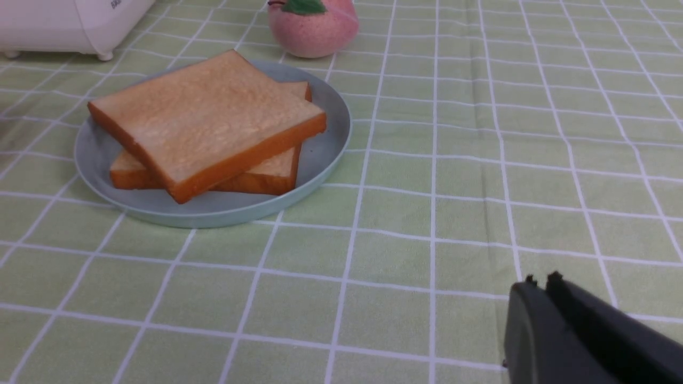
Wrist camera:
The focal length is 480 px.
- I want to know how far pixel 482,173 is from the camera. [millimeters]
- 330mm.
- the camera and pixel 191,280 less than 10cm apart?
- no
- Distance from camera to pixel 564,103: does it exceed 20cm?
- yes
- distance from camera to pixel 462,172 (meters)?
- That's 0.331m.
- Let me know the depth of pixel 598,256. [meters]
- 0.278m.
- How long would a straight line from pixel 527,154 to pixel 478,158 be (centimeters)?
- approx 3.6cm
